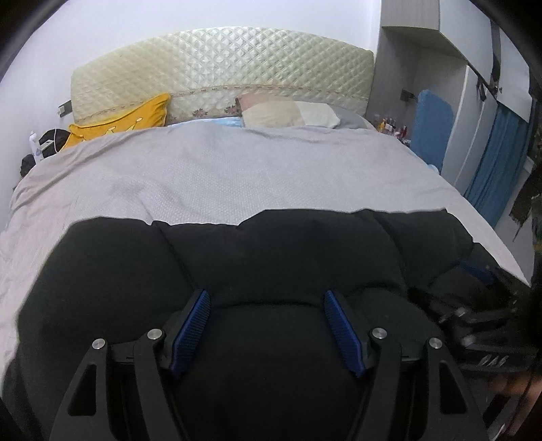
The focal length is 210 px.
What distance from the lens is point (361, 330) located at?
7.5 centimetres

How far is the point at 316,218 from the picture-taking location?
14.2cm

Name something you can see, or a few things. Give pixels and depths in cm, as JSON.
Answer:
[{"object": "bulky black padded jacket", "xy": [278, 257], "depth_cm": 12.8}, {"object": "grey quilted bedspread", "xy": [236, 173], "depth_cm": 43.7}]

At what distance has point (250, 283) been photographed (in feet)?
0.39

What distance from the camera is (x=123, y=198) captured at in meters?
0.36

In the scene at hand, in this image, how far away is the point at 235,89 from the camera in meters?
0.84

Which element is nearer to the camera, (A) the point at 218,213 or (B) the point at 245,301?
(B) the point at 245,301

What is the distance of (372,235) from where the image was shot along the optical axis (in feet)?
0.45

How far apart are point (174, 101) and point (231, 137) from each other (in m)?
0.57

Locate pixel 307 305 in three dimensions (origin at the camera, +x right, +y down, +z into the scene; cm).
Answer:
(2.3, 4.1, 11.6)

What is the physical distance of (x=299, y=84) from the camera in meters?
0.87

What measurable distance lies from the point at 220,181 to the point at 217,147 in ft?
0.57

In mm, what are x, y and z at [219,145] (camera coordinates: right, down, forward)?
(-135, -252, 529)

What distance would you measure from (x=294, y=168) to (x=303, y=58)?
2.665 feet

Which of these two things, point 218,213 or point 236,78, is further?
point 236,78

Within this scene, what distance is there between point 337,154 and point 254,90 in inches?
25.10

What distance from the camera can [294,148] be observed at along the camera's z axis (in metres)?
0.56

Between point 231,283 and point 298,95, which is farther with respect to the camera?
point 298,95
